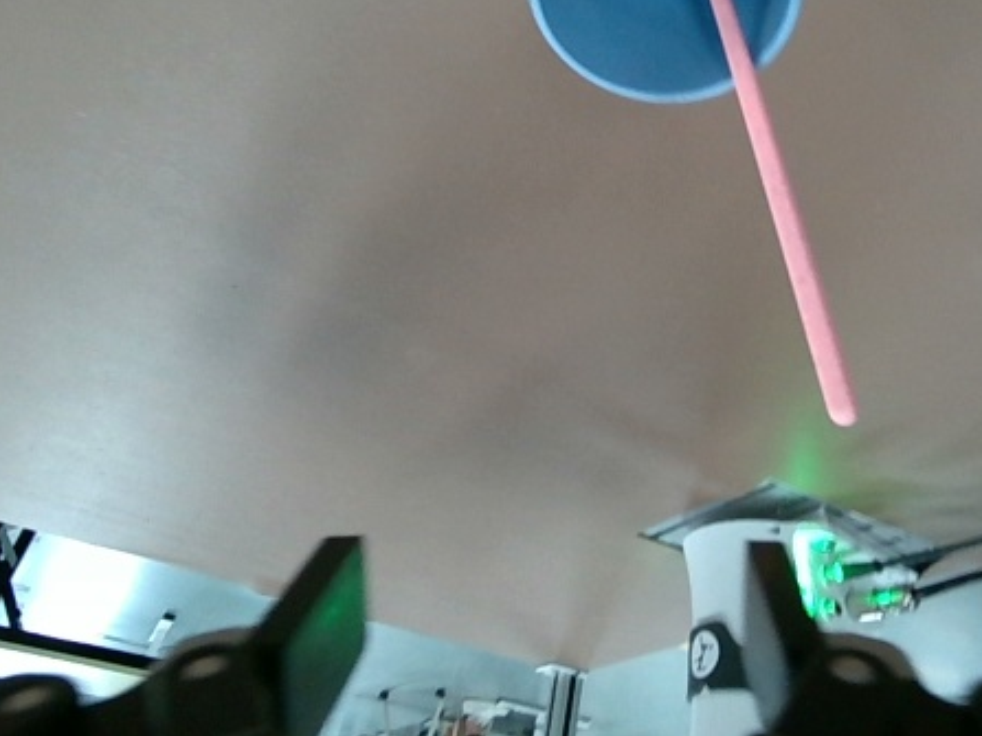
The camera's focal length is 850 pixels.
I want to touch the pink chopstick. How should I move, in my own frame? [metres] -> Right 0.060 metres, up 0.036 metres and forward 0.041 metres.
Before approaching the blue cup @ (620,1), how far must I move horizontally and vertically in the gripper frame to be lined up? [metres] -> Right 0.013 metres and up 0.134 metres.
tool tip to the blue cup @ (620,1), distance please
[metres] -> 0.195 metres.
